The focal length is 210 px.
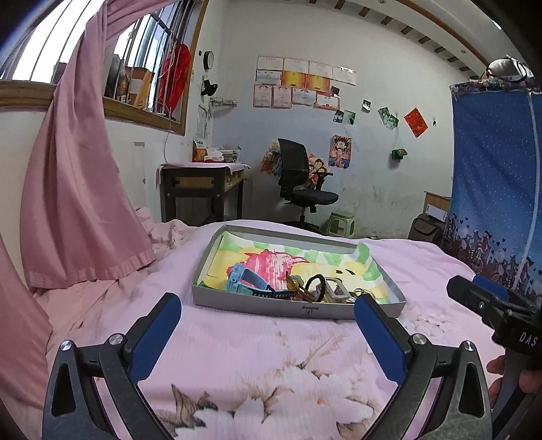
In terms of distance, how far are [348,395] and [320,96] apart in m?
2.476

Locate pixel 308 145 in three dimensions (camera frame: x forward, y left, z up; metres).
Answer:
(2.075, -0.438, 0.979)

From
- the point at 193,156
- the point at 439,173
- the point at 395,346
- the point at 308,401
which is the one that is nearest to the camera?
the point at 395,346

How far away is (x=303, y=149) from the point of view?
2031mm

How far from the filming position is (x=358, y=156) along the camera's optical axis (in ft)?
6.882

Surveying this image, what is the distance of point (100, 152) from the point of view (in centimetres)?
40.3

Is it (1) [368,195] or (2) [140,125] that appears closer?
(2) [140,125]

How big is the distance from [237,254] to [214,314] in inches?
7.17

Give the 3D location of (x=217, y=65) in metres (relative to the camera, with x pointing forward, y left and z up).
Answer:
(1.680, 0.557, 1.880)

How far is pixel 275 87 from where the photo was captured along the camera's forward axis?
1847mm

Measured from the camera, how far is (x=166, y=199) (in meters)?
1.077

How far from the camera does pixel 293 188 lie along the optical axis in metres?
1.984

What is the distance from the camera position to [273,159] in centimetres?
212.7

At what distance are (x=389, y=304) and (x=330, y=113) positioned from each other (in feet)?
7.452

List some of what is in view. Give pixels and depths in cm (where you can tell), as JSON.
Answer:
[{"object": "blue hanging cloth", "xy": [491, 190]}, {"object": "grey shallow tray", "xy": [298, 310], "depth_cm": 27.1}, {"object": "blue watch", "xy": [238, 279], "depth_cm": 28.8}, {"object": "green stool", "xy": [340, 223], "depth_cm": 210.0}, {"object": "black office chair", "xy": [300, 180], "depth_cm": 201.0}, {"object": "pink curtain", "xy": [78, 190]}]

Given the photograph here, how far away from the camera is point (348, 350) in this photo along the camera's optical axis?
218 mm

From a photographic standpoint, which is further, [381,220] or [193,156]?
[381,220]

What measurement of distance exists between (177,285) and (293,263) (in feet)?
0.771
